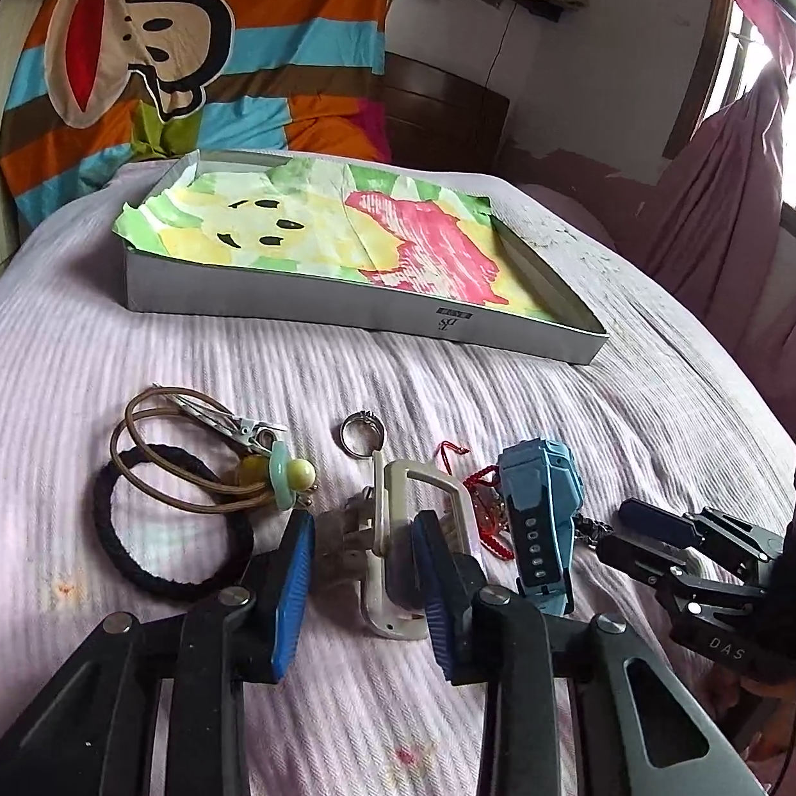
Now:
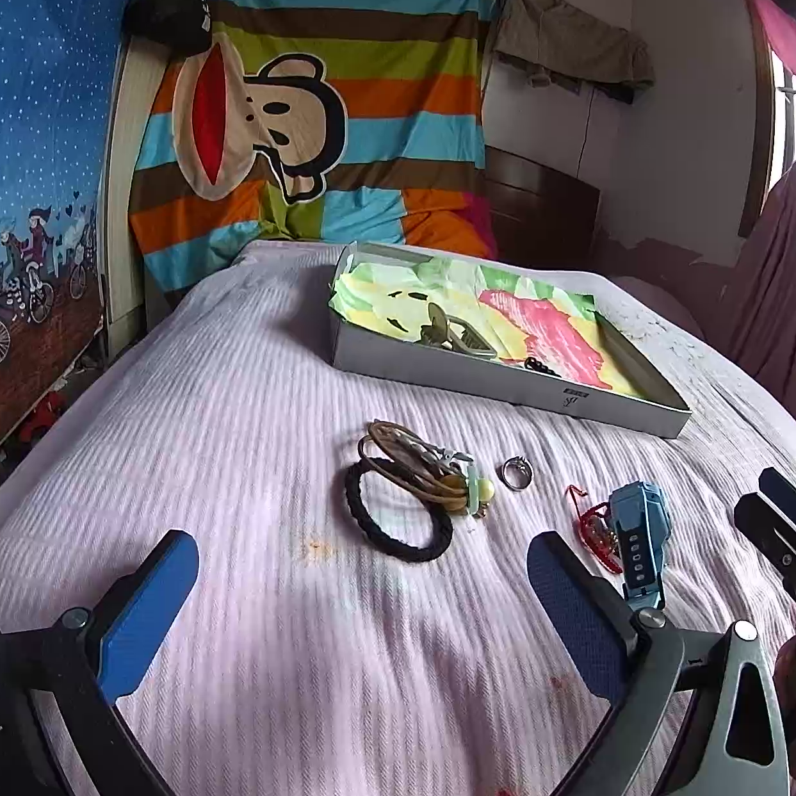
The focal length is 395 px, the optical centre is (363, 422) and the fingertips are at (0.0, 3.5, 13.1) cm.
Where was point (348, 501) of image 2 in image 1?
[96, 523]
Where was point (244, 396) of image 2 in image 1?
out of view
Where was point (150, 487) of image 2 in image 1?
out of view
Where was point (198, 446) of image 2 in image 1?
out of view
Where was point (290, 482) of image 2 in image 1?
[34, 500]
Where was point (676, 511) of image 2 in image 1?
[590, 464]
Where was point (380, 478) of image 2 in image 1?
[153, 474]
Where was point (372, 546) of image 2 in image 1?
[131, 586]
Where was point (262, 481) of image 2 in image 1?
[2, 505]
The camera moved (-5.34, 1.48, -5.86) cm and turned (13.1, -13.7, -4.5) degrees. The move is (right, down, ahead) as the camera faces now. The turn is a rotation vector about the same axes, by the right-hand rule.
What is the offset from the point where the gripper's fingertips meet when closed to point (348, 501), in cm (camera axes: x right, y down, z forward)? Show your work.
Same point in image 1: (96, 523)
Lens distortion: too large to triangulate
Estimated depth ~ 16.2 cm
Right of the camera = (x - centre x) * depth / focal length = (348 - 363) * 16.2 / 395 = -0.6 cm
Down from the camera = (y - centre y) * depth / focal length = (501 - 422) * 16.2 / 395 = 3.2 cm
From the fingertips = (right, down, depth) - fingertips = (-0.6, 3.2, 16.2) - (0.0, 3.5, 13.1) = (-0.6, -0.3, 3.1) cm
Between the fingers? no
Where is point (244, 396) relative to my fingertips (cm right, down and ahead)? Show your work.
Same point in image 1: out of view, so can't triangulate
Estimated depth ~ 19.4 cm
Right of the camera ~ -6.0 cm
Down from the camera ~ -1.3 cm
From the fingertips = (right, down, depth) - fingertips = (-6.0, -1.3, 19.4) - (0.0, 3.5, 13.1) = (-6.0, -4.8, 6.3) cm
Between the fingers? no
